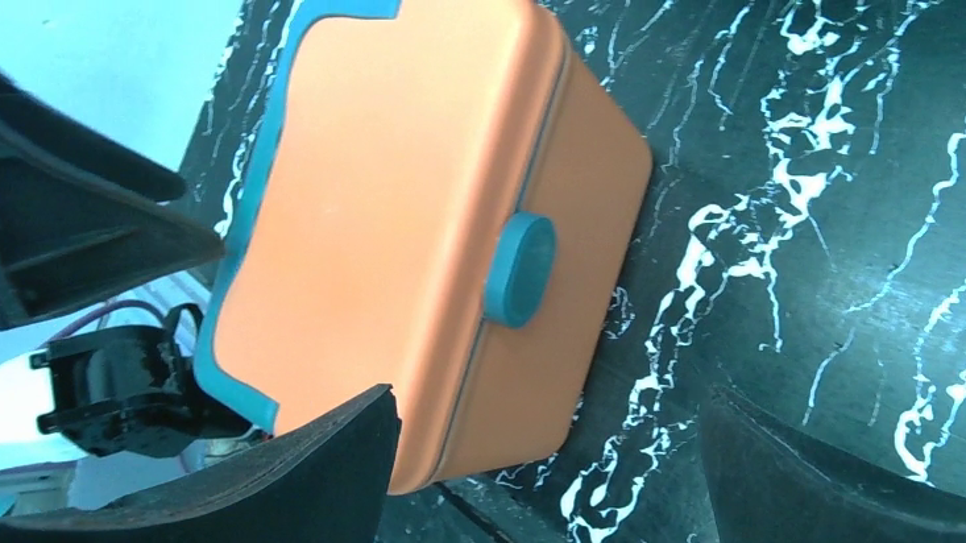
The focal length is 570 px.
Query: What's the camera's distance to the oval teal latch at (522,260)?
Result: About 9.0 in.
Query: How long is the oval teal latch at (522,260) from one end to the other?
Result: About 1.8 in.
